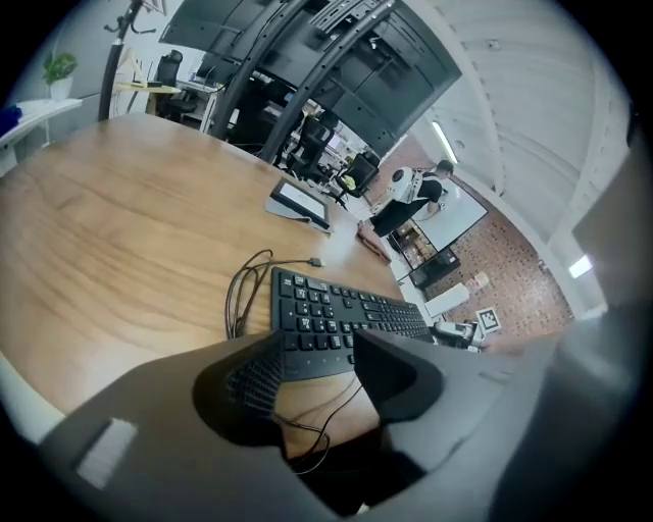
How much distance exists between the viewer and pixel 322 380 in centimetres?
14.6

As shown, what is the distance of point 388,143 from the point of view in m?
0.57

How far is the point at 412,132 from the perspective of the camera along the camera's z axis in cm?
273.6

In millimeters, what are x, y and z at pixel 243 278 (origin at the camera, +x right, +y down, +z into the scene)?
(-92, 22, 166)

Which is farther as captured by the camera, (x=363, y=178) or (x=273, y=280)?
(x=363, y=178)

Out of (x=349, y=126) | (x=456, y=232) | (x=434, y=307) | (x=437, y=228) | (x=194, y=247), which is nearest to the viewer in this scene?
(x=194, y=247)

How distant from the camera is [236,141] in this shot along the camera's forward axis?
3.800 ft

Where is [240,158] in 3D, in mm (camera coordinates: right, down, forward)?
(-217, -270, 333)

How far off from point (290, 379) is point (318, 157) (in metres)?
1.93

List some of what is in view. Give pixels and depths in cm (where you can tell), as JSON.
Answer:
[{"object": "keyboard", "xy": [347, 312], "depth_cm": 20.8}, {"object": "person", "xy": [408, 199]}]

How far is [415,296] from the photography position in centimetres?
250.3

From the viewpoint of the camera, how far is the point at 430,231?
191.0cm

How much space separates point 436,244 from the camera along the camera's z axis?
1.80 meters

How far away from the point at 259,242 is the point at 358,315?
0.604 feet

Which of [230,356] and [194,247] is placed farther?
[194,247]

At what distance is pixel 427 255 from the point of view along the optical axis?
9.081ft

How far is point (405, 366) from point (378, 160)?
341.0 cm

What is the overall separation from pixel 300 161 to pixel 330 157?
207.7 cm
